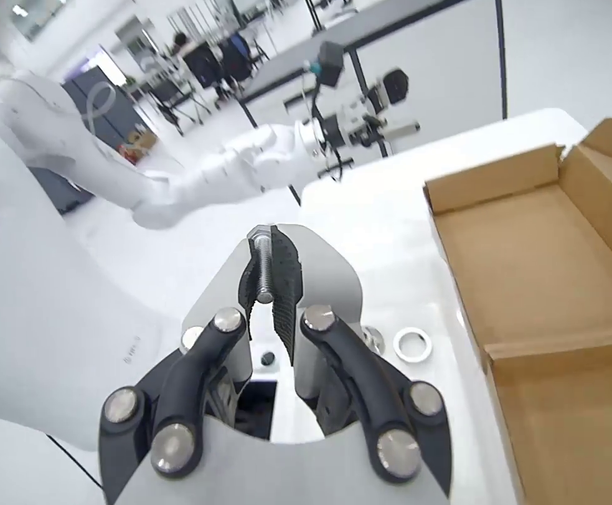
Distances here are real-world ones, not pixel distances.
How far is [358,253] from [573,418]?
382mm

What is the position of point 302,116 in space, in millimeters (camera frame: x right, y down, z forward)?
(-20, -392, 838)

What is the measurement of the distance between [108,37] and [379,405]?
21.417 ft

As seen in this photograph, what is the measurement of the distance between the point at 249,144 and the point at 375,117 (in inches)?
7.90

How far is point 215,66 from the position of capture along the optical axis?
2.65 meters

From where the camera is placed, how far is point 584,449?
283mm

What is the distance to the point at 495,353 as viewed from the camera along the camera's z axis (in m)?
0.32

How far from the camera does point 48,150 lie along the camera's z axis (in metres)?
0.39

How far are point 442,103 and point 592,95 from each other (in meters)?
1.33

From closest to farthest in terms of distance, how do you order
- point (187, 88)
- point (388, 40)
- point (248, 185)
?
point (248, 185) < point (388, 40) < point (187, 88)

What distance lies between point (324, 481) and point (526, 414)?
38.1 cm

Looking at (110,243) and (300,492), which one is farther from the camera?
(110,243)

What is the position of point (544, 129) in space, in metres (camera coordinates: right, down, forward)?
(0.473, -0.246, 0.583)

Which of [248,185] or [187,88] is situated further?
[187,88]

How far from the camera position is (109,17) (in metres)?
4.35

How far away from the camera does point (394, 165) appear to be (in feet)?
2.35

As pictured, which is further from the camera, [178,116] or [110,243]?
[178,116]

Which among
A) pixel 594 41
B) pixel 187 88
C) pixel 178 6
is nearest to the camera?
pixel 594 41

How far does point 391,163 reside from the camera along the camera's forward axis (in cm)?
72.7

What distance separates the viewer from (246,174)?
0.50 metres

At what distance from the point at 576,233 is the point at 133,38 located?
19.279 ft

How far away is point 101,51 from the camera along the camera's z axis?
4.23 m

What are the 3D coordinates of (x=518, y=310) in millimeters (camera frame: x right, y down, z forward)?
(276, 75, 395)
